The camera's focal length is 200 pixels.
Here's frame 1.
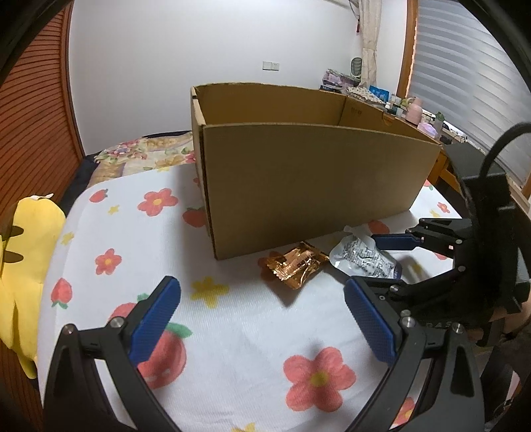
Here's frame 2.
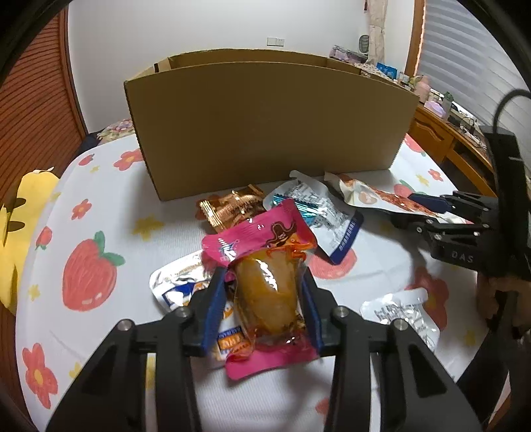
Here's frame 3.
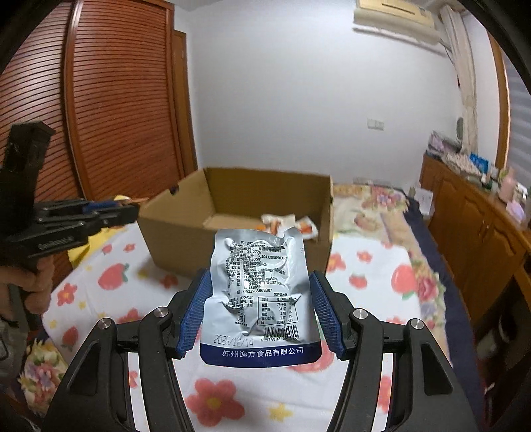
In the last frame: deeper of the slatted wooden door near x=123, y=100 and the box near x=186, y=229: the slatted wooden door
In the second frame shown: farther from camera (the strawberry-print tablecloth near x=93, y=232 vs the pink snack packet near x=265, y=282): the strawberry-print tablecloth
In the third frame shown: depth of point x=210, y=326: 9 centimetres
